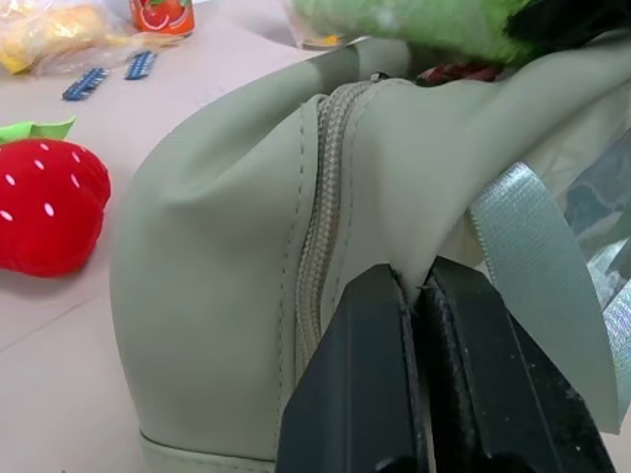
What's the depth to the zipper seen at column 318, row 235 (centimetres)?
11.8 cm from the camera.
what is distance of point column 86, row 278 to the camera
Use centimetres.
About 30.6 cm.
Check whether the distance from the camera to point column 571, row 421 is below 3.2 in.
yes
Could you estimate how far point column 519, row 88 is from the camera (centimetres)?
About 11.3 cm from the camera.
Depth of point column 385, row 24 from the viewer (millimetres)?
The camera is 131 mm from point column 385, row 24.
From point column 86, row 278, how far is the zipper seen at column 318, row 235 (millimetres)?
Roughly 223 mm.
